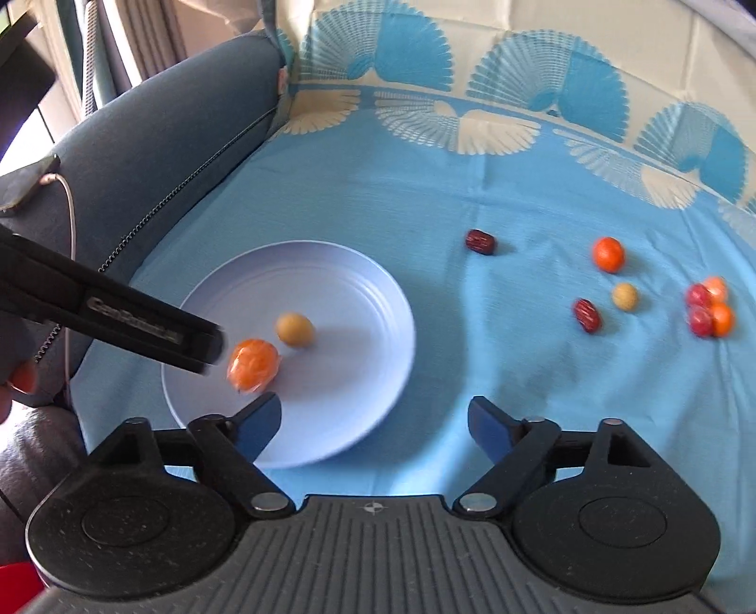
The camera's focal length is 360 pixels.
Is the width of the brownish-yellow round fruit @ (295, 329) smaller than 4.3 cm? yes
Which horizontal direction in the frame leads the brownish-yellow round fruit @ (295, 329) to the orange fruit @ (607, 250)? right
